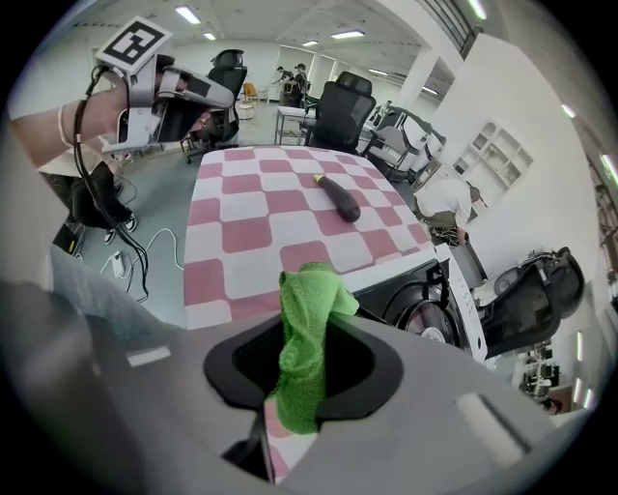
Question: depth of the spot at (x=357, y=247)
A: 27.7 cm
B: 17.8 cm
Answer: A

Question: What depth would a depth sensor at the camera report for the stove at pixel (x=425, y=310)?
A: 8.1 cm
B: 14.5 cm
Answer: B

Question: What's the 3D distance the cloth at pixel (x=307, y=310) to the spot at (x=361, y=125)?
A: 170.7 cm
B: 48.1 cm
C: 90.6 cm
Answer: A

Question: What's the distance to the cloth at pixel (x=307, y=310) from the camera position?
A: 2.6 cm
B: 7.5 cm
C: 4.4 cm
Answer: B

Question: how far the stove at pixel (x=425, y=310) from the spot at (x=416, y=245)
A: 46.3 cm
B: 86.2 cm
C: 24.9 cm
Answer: C

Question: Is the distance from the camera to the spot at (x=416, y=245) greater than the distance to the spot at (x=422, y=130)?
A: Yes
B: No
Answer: B

